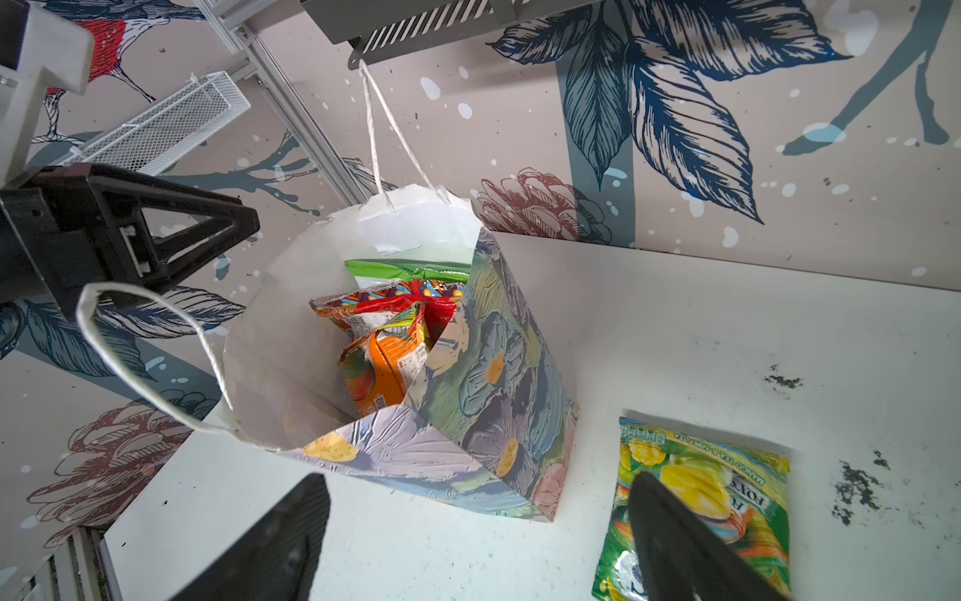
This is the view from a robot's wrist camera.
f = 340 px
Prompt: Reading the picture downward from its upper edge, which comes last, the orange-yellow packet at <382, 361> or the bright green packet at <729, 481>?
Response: The bright green packet.

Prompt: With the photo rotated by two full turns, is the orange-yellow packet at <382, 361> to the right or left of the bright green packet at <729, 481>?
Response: Left.

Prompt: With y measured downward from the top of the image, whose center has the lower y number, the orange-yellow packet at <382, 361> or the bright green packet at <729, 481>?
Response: The orange-yellow packet.

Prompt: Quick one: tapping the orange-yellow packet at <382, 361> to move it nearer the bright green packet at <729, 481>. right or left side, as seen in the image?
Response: Left.

